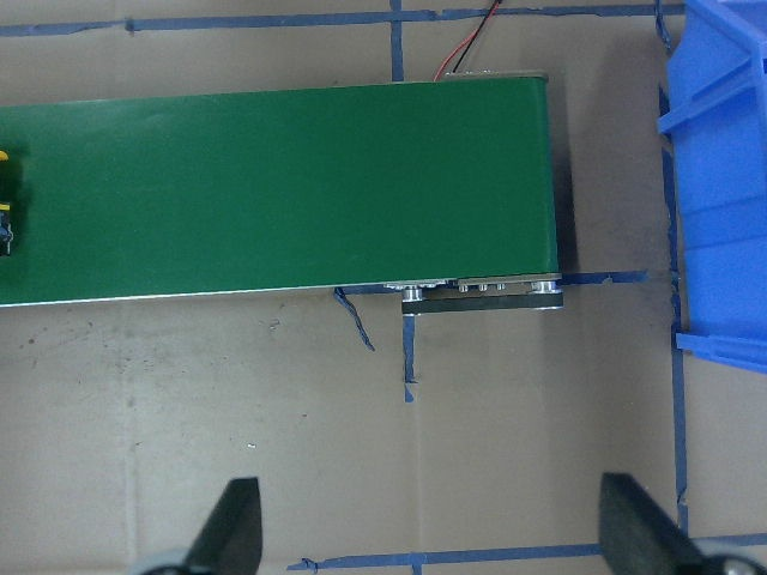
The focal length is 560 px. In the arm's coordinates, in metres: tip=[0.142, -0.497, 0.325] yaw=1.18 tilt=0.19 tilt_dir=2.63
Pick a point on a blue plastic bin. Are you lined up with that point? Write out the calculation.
Blue plastic bin: at (714, 122)
Going straight down, the gripper lands at: (393, 381)
Gap right in the picture ≈ 0.247 m
Gap up in the picture ≈ 0.198 m
Picture right, in the arm's axes = (cos(yaw), sin(yaw)) = (cos(1.18), sin(1.18)) = (0.381, 0.925)
Picture up, in the arm's axes = (-sin(yaw), cos(yaw)) = (-0.925, 0.381)
Move = gap right × picture right + gap up × picture up = 0.247 × (0.381, 0.925) + 0.198 × (-0.925, 0.381) = (-0.089, 0.304) m
Target = tip + move = (0.142, -0.497) + (-0.089, 0.304) = (0.053, -0.193) m
Distance to move = √((-0.089)² + 0.304²) = 0.317 m
Lined up (within 0.02 m)? 0.317 ≥ 0.02, so no
